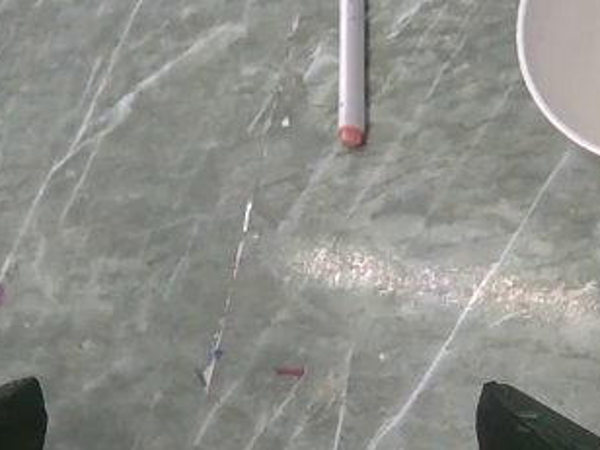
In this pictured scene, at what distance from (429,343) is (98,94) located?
0.275 metres

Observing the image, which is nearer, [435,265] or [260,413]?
[435,265]

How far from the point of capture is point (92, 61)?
501 millimetres

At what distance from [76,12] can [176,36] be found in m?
0.098

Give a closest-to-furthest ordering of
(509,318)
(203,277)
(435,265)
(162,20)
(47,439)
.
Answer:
(509,318)
(435,265)
(203,277)
(47,439)
(162,20)

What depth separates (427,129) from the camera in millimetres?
364

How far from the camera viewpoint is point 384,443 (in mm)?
332

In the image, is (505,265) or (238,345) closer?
(505,265)

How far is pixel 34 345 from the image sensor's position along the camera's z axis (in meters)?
0.462

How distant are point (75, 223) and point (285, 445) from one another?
0.204 metres

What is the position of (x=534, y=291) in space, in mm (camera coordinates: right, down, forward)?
(97, 28, 317)

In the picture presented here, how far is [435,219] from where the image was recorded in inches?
13.75

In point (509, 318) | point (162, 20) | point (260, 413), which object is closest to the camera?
point (509, 318)

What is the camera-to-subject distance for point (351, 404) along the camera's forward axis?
1.131 ft

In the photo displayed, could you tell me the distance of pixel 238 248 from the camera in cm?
40.1

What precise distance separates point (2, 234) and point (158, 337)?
0.526 feet

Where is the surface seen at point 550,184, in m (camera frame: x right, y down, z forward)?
(0.105, -0.017, 0.327)

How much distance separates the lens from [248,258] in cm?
39.6

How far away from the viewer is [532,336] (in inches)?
12.30

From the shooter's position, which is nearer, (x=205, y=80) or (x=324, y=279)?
(x=324, y=279)

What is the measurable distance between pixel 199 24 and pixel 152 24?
0.038m

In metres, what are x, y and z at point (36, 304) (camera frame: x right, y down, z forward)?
(-0.165, 0.050, 0.470)

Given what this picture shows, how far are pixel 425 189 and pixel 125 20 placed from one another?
244 mm
